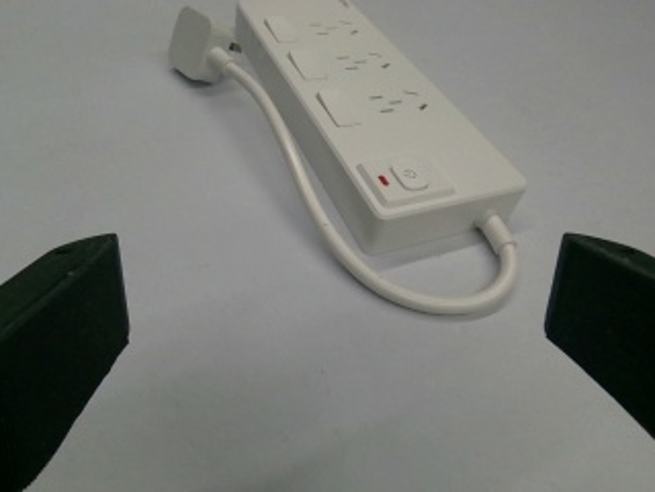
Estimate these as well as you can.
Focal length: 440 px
Operator: Given the surface at (484, 253) and the surface at (430, 95), return the one farther from the camera. Tell me briefly.
Robot: I'd go with the surface at (430, 95).
Operator: From where this photo was taken, how far away is the strip @ (385, 124)? Tell me briefly. Don't guess: give skip if it isn't shown.
Robot: Somewhere near 0.231 meters.
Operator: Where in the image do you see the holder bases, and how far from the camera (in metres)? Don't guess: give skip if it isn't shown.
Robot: skip
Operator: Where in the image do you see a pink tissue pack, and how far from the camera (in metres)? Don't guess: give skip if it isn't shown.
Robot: skip
Operator: Tell me how far it is between the surface at (72, 335) and the plug @ (199, 39). Tell me briefly. Don't guess: give skip if it isn't shown.
Robot: That's roughly 0.227 meters.
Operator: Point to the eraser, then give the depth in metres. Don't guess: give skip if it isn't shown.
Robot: skip
